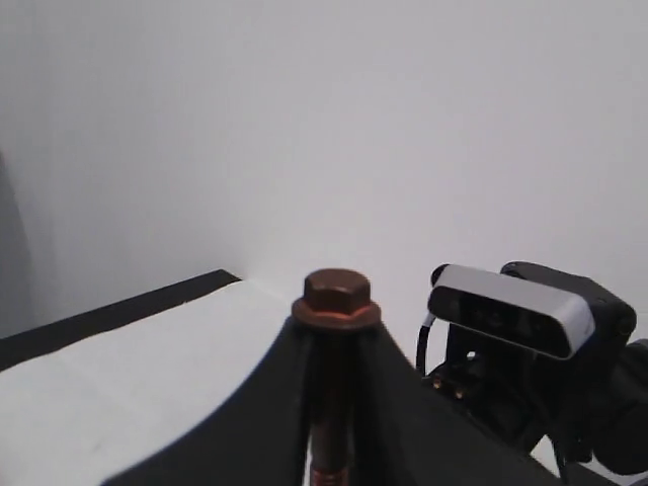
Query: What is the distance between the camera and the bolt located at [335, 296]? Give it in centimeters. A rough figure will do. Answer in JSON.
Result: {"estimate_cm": 11}
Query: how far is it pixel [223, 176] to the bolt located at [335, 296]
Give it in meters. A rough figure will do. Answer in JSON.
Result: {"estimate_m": 0.85}
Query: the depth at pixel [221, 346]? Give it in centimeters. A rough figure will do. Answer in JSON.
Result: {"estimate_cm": 73}
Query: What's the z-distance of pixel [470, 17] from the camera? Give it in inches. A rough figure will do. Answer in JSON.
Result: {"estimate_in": 26}
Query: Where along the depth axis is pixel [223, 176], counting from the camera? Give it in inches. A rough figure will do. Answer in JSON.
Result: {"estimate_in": 37}
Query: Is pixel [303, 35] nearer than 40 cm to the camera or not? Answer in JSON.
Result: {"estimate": false}
